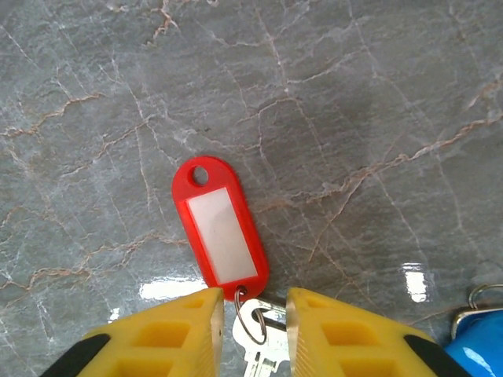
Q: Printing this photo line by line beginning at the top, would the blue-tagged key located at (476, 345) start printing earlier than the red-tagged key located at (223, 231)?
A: no
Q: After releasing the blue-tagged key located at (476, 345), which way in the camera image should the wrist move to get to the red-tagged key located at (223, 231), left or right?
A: left
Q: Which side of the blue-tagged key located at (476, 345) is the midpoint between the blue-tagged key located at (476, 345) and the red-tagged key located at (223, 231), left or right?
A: left
